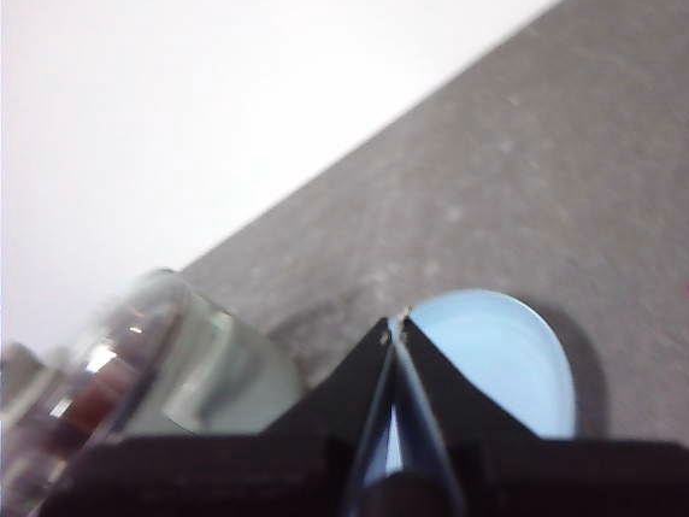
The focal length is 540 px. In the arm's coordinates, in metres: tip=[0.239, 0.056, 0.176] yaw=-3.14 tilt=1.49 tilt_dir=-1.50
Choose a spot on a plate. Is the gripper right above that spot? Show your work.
Plate: pixel (518, 356)
Where the gripper would land: below the picture
Offset right in the picture ~ -0.020 m
Offset up in the picture ~ 0.150 m
Picture right, in the arm's axes = (cos(yaw), sin(yaw)) = (cos(-3.14), sin(-3.14)) = (-1.000, -0.002)
Picture up, in the arm's axes = (-sin(yaw), cos(yaw)) = (0.002, -1.000)
Move = offset right * picture right + offset up * picture up = -0.020 * (-1.000, -0.002) + 0.150 * (0.002, -1.000) = (0.020, -0.150) m
New position = tip + move = (0.239, 0.056) + (0.020, -0.150) = (0.259, -0.094) m
Length of the move = sqrt(0.020**2 + (-0.150)**2) = 0.151 m
Lined up (within 0.02 m)? 0.151 >= 0.02, so no
